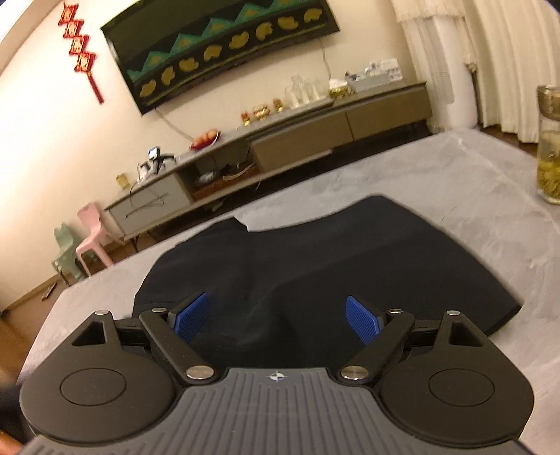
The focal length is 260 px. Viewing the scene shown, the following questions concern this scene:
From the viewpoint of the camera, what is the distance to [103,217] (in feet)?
6.321

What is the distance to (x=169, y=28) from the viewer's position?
1.136 m

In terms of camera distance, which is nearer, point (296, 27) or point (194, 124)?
point (296, 27)

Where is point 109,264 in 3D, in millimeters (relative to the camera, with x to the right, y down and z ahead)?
(-1397, 231, 1804)

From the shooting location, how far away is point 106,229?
192.4 centimetres

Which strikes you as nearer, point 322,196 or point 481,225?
point 481,225

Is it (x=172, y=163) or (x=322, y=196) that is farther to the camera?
(x=172, y=163)

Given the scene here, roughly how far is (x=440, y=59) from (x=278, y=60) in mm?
1041

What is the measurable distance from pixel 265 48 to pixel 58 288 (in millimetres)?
2944

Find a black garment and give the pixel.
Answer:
(315, 259)

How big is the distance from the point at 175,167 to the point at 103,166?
0.823m

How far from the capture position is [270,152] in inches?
56.64

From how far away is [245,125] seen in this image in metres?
1.629

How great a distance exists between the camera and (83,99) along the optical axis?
1367mm

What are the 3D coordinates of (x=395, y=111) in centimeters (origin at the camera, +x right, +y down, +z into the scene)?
(69.1, -74.4, 132.6)

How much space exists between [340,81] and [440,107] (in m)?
0.682

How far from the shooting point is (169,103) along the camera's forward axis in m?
1.513

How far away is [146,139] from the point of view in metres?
1.633
